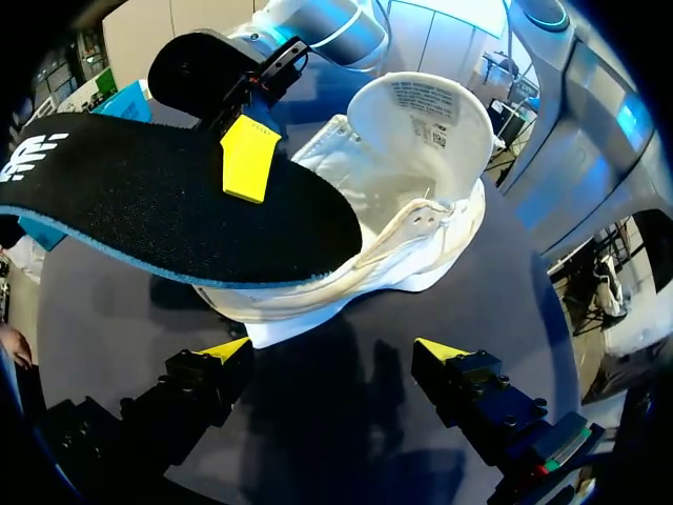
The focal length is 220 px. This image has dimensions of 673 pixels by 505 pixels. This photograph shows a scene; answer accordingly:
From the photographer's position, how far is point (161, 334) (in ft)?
0.52

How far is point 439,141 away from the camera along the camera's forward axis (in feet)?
0.34

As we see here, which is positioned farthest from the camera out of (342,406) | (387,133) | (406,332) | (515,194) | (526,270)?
(515,194)

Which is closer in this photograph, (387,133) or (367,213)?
(387,133)

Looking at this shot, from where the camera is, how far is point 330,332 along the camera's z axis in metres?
0.18

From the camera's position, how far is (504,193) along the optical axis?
565mm

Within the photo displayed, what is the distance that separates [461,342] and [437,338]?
0.090ft

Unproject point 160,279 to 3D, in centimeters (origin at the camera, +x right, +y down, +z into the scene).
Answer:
(-18.6, 2.3, 18.3)

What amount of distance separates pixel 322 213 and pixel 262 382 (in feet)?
0.46

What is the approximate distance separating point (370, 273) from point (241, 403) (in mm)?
150

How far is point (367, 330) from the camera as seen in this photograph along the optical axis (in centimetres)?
18.0

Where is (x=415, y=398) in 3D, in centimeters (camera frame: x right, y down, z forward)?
(7.0, 12.1, 15.4)

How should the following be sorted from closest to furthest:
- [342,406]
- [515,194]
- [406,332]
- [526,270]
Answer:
1. [342,406]
2. [406,332]
3. [526,270]
4. [515,194]

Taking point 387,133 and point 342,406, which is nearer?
point 387,133

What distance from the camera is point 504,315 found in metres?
0.19

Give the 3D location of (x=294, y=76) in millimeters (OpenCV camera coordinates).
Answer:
(-28, -128, 116)

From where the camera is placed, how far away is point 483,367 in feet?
0.21

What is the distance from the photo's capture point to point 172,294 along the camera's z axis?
178mm

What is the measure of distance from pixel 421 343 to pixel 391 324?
0.283 ft

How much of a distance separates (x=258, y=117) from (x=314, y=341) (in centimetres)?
16.4

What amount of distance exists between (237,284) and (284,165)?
8.2cm

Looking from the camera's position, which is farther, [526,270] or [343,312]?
[526,270]

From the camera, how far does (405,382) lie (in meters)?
0.16
